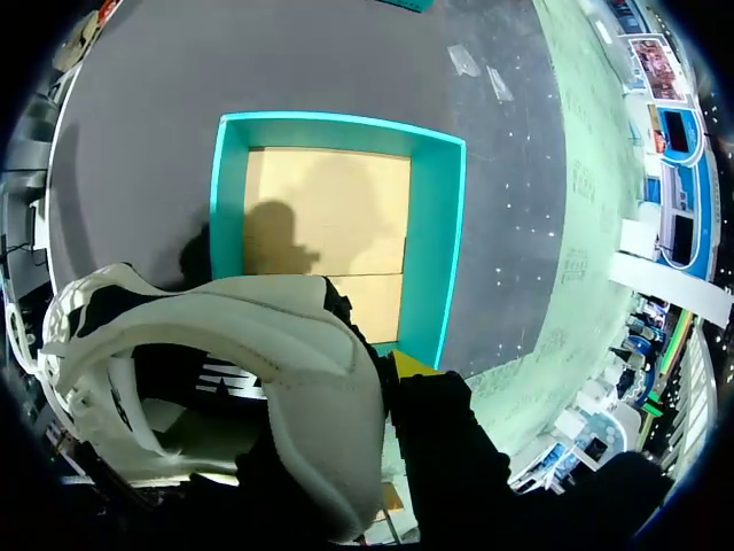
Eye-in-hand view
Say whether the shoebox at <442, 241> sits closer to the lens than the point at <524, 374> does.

yes

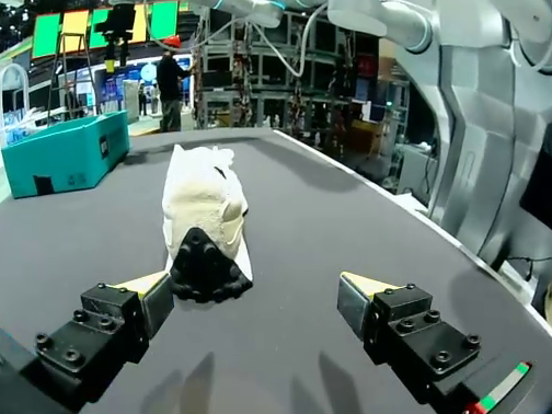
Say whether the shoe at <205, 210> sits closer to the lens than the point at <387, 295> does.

no

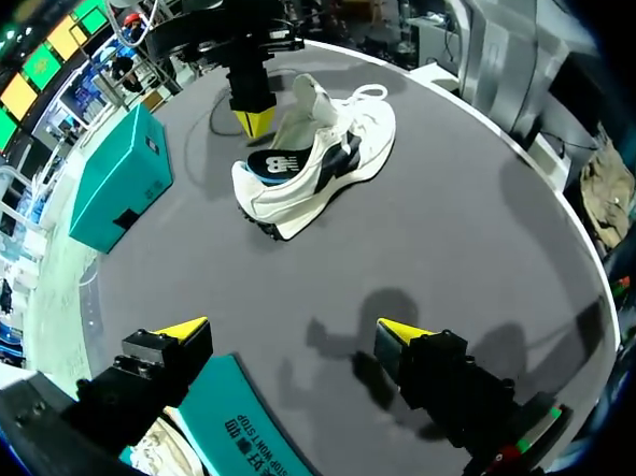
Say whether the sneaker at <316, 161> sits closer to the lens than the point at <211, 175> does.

yes

